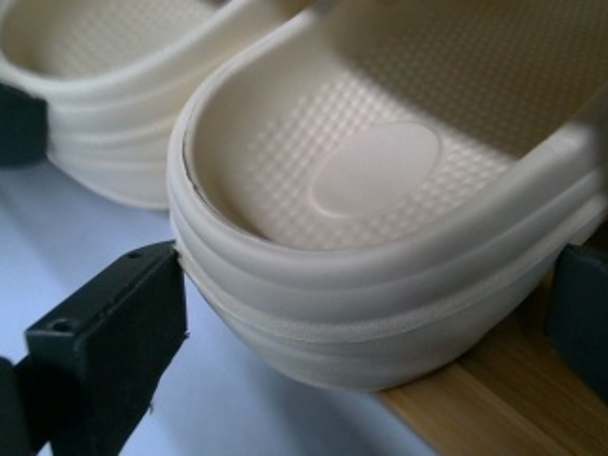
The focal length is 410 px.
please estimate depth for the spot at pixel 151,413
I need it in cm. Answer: 12.3 cm
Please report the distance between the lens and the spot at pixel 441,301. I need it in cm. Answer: 8.6 cm
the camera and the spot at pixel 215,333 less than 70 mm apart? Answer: nope
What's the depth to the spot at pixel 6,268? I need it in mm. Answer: 161 mm
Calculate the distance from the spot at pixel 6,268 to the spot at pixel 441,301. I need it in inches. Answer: 6.3 in
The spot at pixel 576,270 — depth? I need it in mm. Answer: 77 mm
